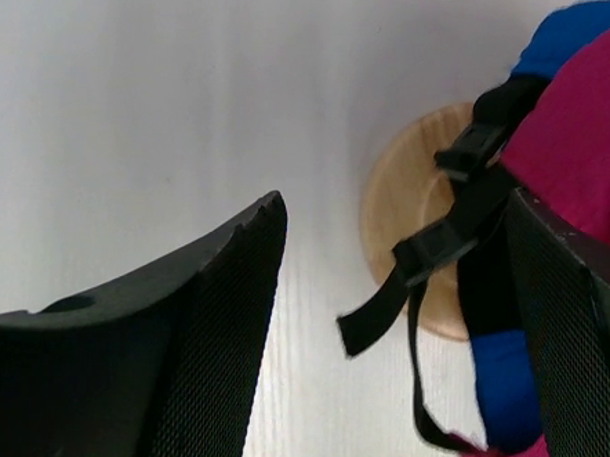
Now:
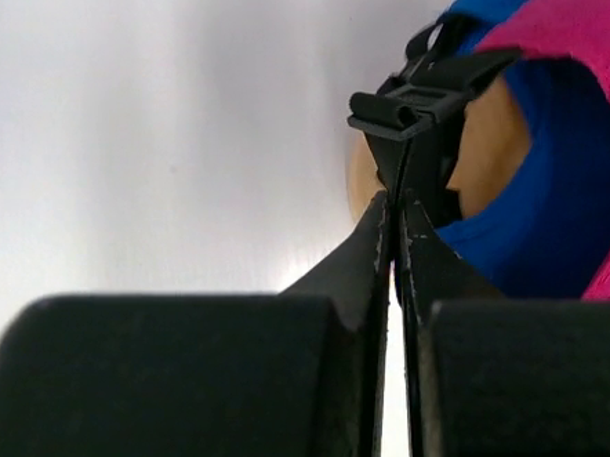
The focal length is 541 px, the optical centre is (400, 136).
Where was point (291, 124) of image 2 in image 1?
[305, 142]
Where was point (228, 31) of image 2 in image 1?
[244, 30]
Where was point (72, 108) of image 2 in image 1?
[56, 101]
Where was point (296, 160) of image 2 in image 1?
[306, 182]
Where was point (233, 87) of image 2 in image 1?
[245, 94]
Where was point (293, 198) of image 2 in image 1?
[300, 224]
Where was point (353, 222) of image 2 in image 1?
[364, 256]
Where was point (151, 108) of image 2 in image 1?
[148, 109]
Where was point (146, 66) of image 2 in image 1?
[148, 61]
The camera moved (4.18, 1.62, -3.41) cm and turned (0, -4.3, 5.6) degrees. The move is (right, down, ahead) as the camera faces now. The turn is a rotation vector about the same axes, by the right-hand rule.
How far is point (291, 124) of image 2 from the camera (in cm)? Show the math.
In image 1: (305, 142)
Lens distortion: small
Corrected for the turn = (305, 142) rotated by (0, 4.3, -5.6) degrees = (347, 149)
Disparity in x = 347 − 291 = 56 px
Pixels from centre = 347 − 400 = -53 px
Depth = (focal length × move right − pixels from centre × move ahead) ÷ disparity = (541 × 4.18 − (-53) × (-3.41)) ÷ 56 = (2261.38 − 180.73) ÷ 56 = 2080.65 ÷ 56 = 37.2 cm
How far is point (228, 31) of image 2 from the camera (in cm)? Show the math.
In image 1: (244, 30)
Lens distortion: small
Corrected for the turn = (244, 30) rotated by (0, 4.3, -5.6) degrees = (278, 45)
Disparity in x = 278 − 228 = 50 px
Pixels from centre = 278 − 400 = -122 px
Depth = (focal length × move right − pixels from centre × move ahead) ÷ disparity = (541 × 4.18 − (-122) × (-3.41)) ÷ 50 = (2261.38 − 416.02) ÷ 50 = 1845.36 ÷ 50 = 36.9 cm
